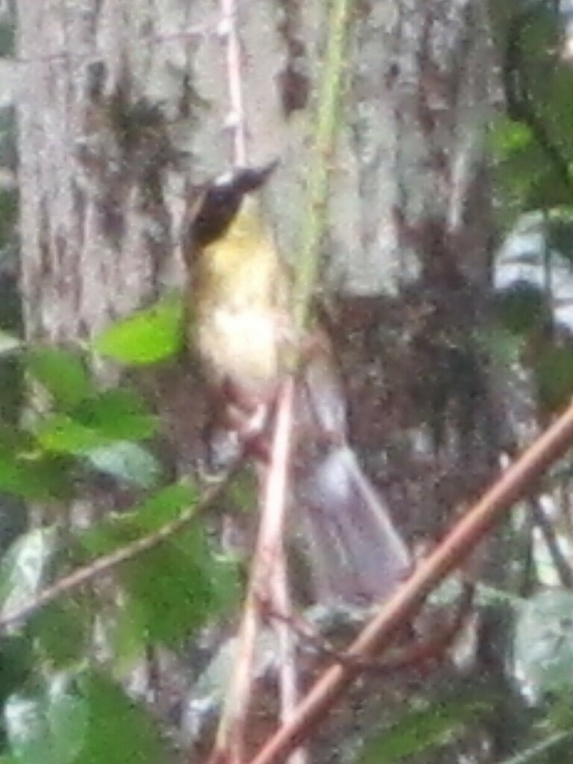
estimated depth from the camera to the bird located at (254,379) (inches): 31
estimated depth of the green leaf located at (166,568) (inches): 33
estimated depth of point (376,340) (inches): 43
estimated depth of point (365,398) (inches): 43
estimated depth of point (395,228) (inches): 44
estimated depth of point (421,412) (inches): 44
